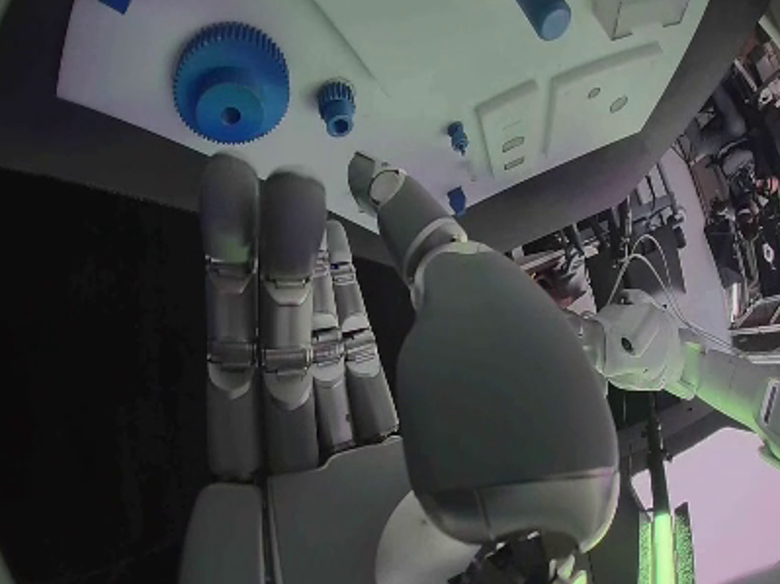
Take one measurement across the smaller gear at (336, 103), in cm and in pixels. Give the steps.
Real size ≈ 2.6 cm
Endpoints: (336, 81), (336, 135)
Apparent size = 135 − 81 = 54 px
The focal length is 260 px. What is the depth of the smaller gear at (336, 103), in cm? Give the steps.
Depth = focal length × real size / apparent size = 260 × 2.6 / 54 = 12.5 cm
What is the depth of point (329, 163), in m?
0.198
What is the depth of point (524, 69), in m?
0.154
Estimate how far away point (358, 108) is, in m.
0.157
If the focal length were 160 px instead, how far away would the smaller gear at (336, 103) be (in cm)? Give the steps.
Depth = focal length × real size / apparent size = 160 × 2.6 / 54 = 7.7 cm
